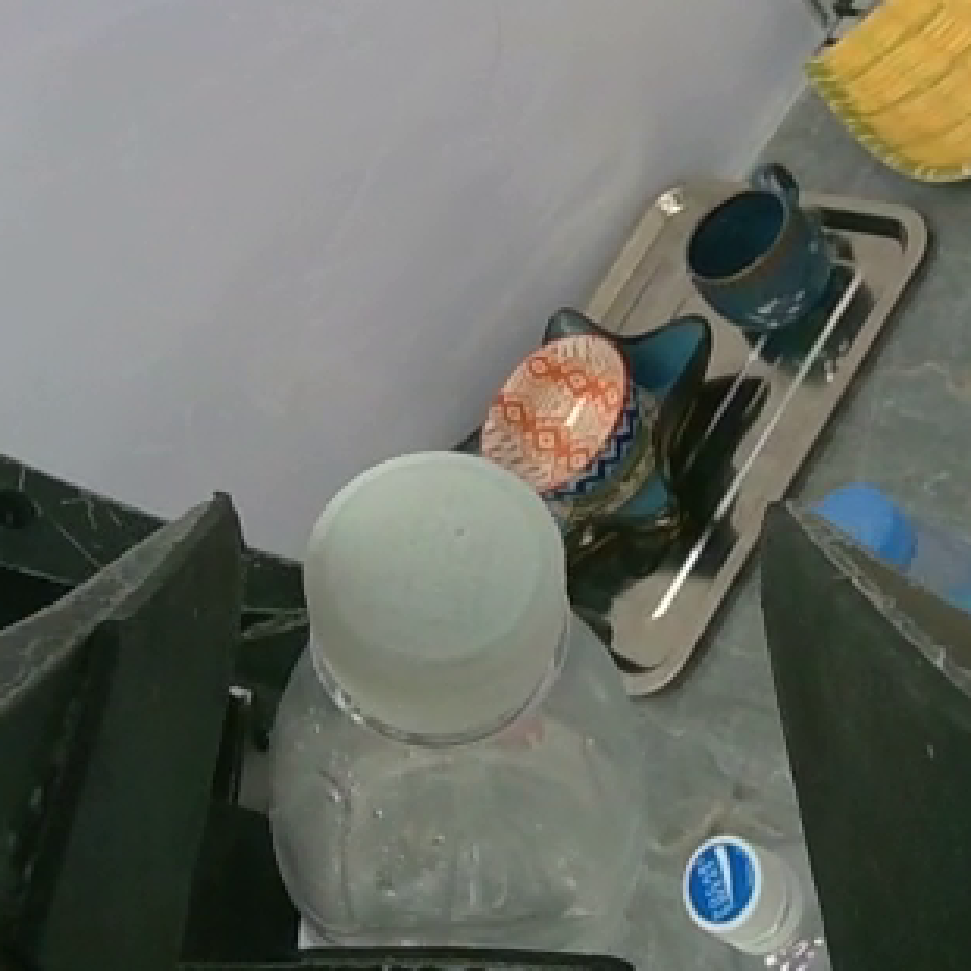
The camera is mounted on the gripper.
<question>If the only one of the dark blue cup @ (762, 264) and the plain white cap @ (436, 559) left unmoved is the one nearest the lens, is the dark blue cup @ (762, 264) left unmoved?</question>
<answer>no</answer>
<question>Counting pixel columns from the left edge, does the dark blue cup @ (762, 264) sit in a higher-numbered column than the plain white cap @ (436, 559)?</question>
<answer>yes</answer>
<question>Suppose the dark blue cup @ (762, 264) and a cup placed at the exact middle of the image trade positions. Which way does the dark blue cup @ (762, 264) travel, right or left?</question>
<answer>left</answer>
